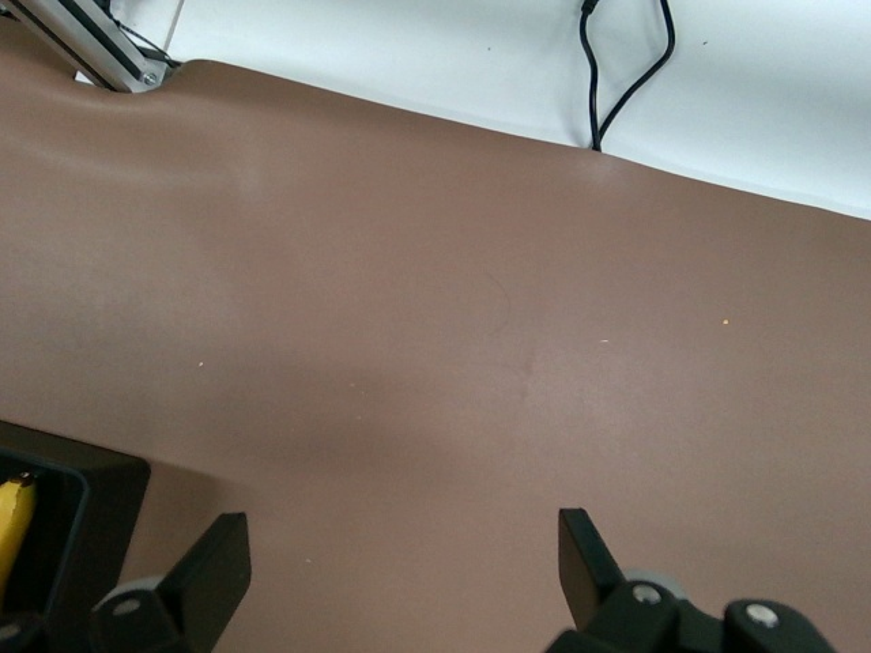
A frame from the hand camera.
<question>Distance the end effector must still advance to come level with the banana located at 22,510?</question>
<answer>About 0.266 m along the axis.</answer>
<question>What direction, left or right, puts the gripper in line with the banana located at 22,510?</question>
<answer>Left, I think.</answer>
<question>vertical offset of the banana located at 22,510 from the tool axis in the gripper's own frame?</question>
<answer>You'd move 0.125 m down.</answer>
